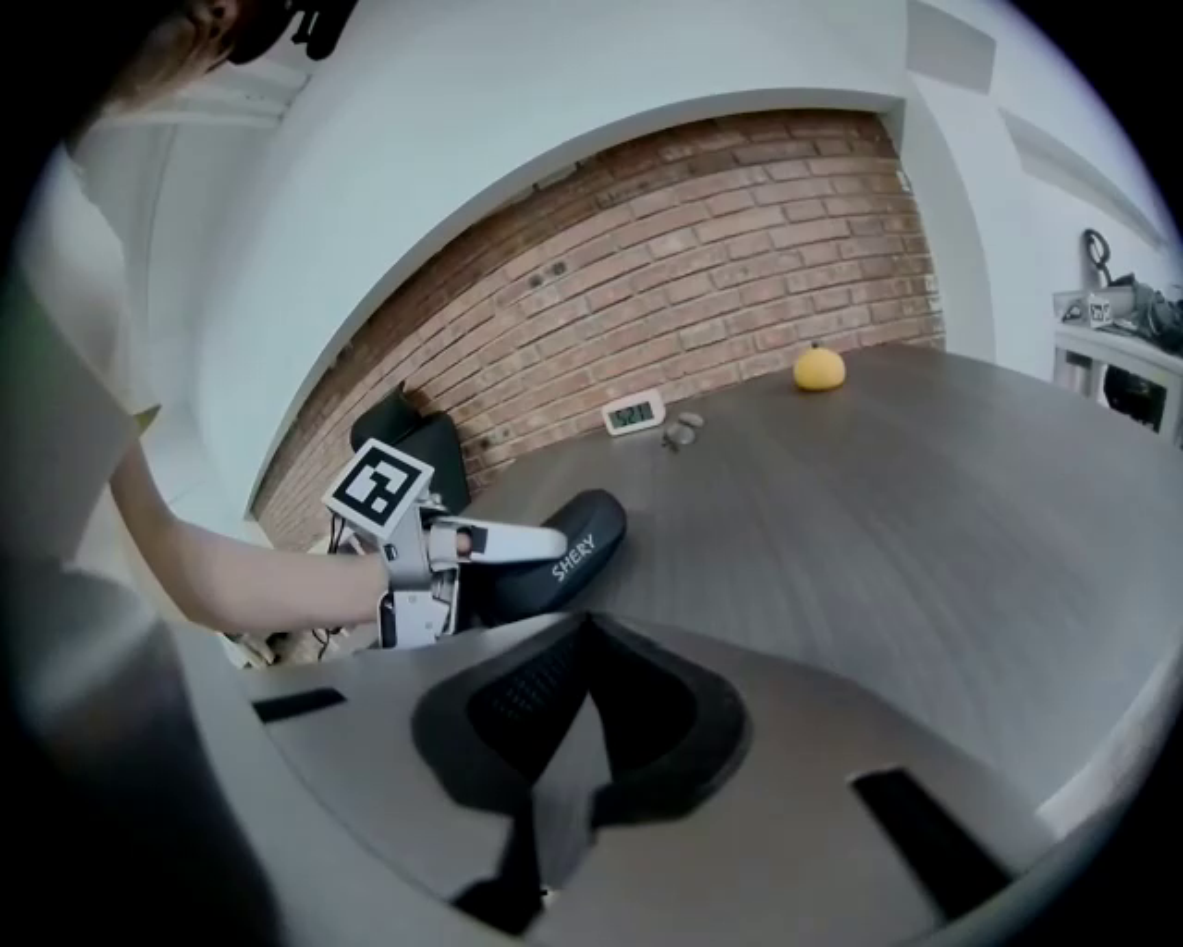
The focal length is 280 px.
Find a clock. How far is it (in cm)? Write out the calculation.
Pixel: (634, 413)
Edge pixels: (605, 421), (662, 405)
Apparent size = sqrt((662 - 605)**2 + (421 - 405)**2) = 59 px
Physical size ~ 13.7 cm
Depth = focal length * physical size / apparent size = 280 * 13.7 / 59 = 65.0 cm
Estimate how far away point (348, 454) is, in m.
1.078
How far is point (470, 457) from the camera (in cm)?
93.7
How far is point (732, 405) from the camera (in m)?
0.539
